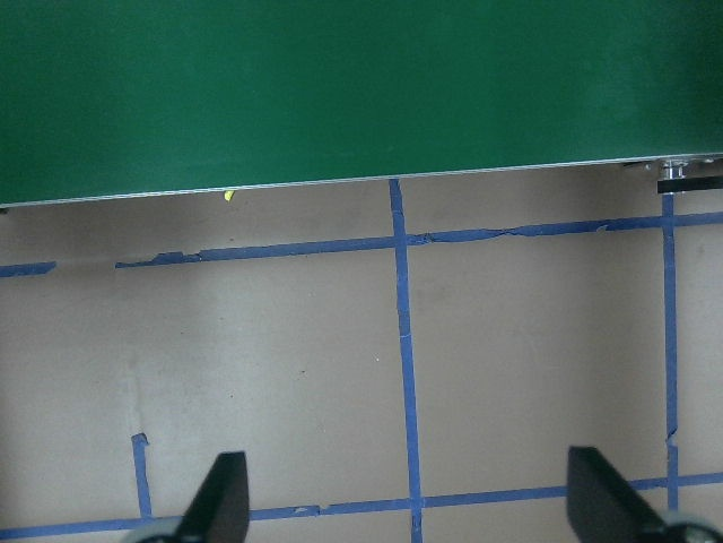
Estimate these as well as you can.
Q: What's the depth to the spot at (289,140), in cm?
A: I'd say 38.2 centimeters.
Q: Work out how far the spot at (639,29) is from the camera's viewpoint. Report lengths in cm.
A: The camera is 38.4 centimeters from the spot at (639,29).
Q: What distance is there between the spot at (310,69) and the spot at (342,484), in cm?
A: Just about 35.9 centimeters.
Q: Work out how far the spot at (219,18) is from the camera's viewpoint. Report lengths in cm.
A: Approximately 37.3 centimeters.
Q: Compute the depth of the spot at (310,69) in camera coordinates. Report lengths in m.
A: The camera is 0.379 meters from the spot at (310,69).
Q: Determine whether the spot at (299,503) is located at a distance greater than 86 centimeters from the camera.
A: No
